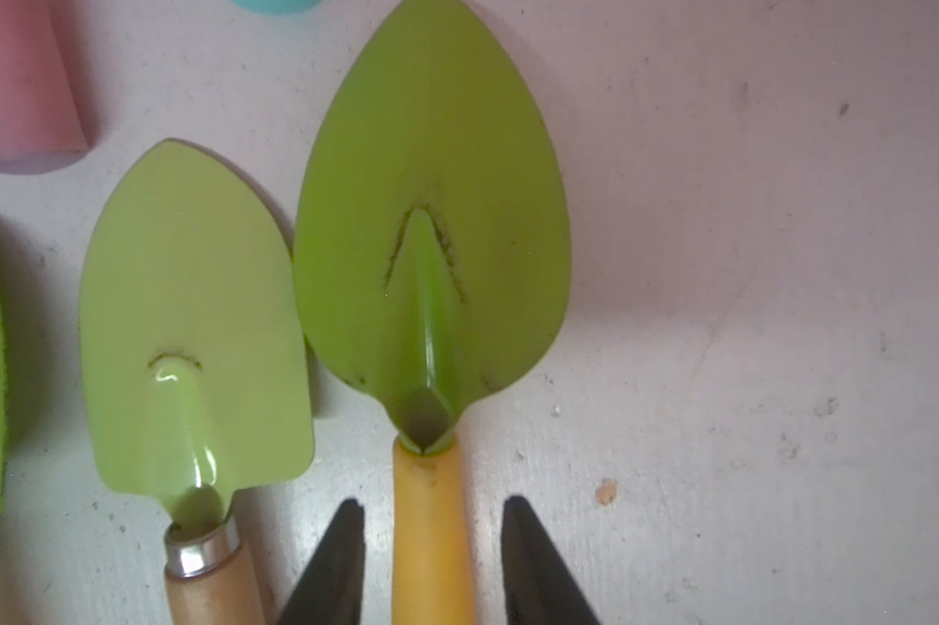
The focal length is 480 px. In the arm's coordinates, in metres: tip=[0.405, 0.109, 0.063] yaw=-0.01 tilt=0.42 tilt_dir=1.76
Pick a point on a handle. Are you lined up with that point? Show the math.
Handle: at (432, 567)
Spot straight below the gripper: (441, 468)
Offset right in the picture ≈ -0.002 m
Offset up in the picture ≈ -0.026 m
Picture right, in the arm's axes = (cos(yaw), sin(yaw)) = (cos(-0.01), sin(-0.01)) = (1.000, -0.010)
Picture up, in the arm's axes = (-sin(yaw), cos(yaw)) = (0.010, 1.000)
Move = offset right * picture right + offset up * picture up = -0.002 * (1.000, -0.010) + (-0.026) * (0.010, 1.000) = (-0.002, -0.026) m
New position = tip + move = (0.405, 0.109) + (-0.002, -0.026) = (0.403, 0.083) m
Distance to move = sqrt((-0.002)^2 + (-0.026)^2) = 0.026 m
Lined up (within 0.02 m)? 0.026 >= 0.02, so no
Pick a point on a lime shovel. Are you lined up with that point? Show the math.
Lime shovel: at (432, 226)
Spot straight below the gripper: (441, 468)
Offset right in the picture ≈ -0.003 m
Offset up in the picture ≈ 0.056 m
Picture right, in the arm's axes = (cos(yaw), sin(yaw)) = (cos(-0.01), sin(-0.01)) = (1.000, -0.010)
Picture up, in the arm's axes = (-sin(yaw), cos(yaw)) = (0.010, 1.000)
Move = offset right * picture right + offset up * picture up = -0.003 * (1.000, -0.010) + 0.056 * (0.010, 1.000) = (-0.002, 0.056) m
New position = tip + move = (0.405, 0.109) + (-0.002, 0.056) = (0.403, 0.165) m
Distance to move = sqrt((-0.002)^2 + 0.056^2) = 0.056 m
Lined up (within 0.02 m)? 0.056 >= 0.02, so no
